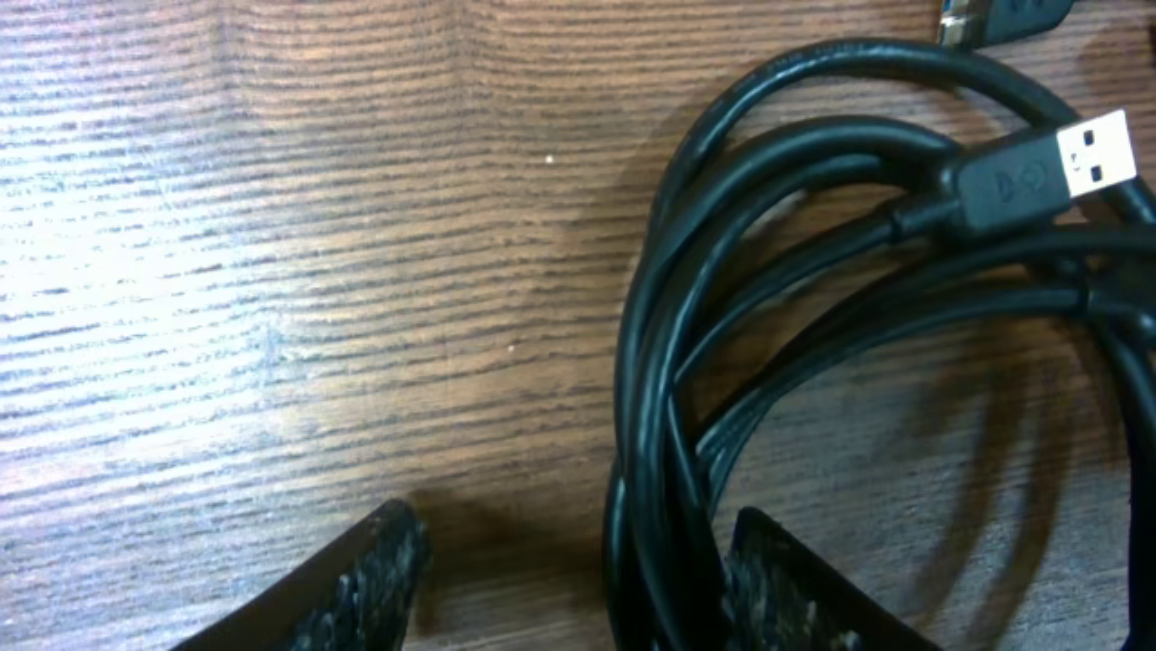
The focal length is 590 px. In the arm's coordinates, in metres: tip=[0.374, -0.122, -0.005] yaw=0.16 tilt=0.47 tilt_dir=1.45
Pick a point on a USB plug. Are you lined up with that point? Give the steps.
USB plug: pixel (1059, 167)
Spot straight below the gripper: (567, 518)
Gap right in the image ~ 0.079 m
Gap up in the image ~ 0.060 m
Image right, in the arm's axes = (cos(yaw), sin(yaw)) = (cos(0.16), sin(0.16)) = (0.987, 0.159)
Image up, in the arm's axes = (-sin(yaw), cos(yaw)) = (-0.159, 0.987)
Move = gap right * image right + gap up * image up = 0.079 * (0.987, 0.159) + 0.060 * (-0.159, 0.987) = (0.068, 0.072) m
Goal = tip + move = (0.374, -0.122) + (0.068, 0.072) = (0.442, -0.050) m
Length of the move = sqrt(0.068**2 + 0.072**2) = 0.099 m
Lined up (within 0.02 m)? 0.099 >= 0.02, so no
